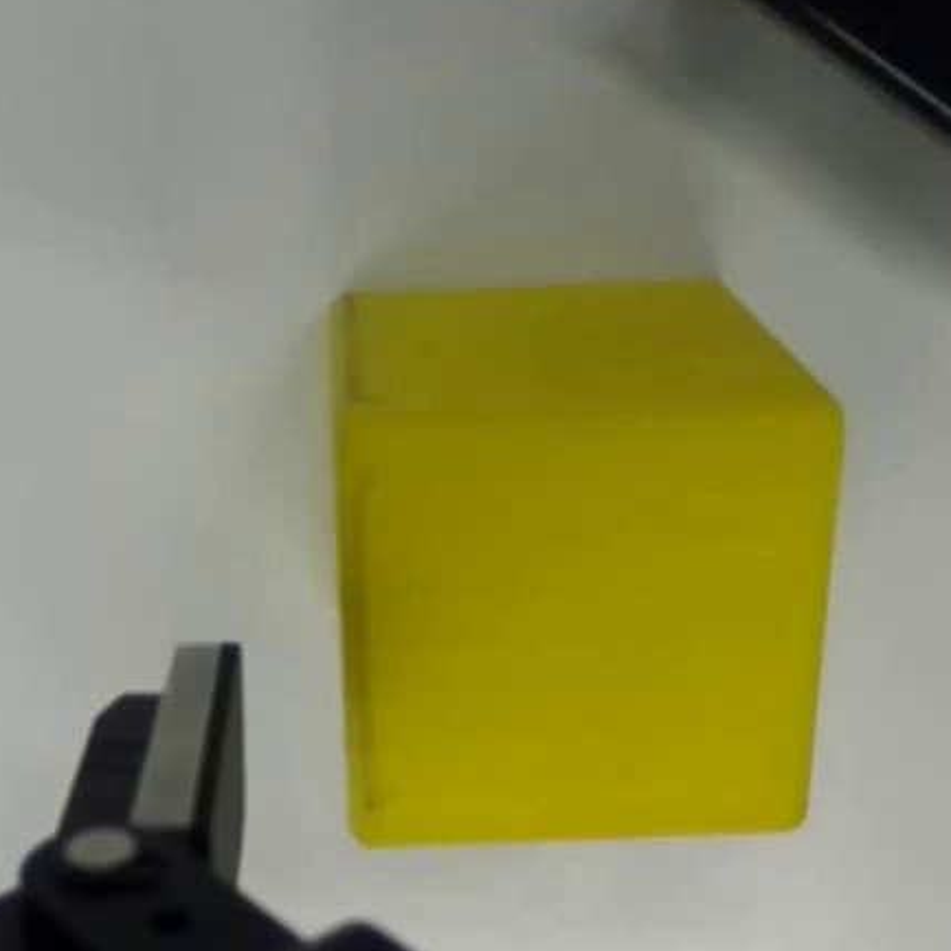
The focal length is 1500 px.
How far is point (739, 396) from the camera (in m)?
0.153
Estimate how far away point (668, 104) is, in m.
0.182
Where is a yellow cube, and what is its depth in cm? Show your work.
Location: (580, 424)
Edge pixels: (342, 569), (829, 552)
Size in pixels = √((829 - 342)² + (569 - 552)²) = 487 px
Physical size ≈ 4.9 cm
Depth = focal length · physical size / size in pixels = 1500 · 4.9 / 487 = 15.1 cm
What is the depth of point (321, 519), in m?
0.202
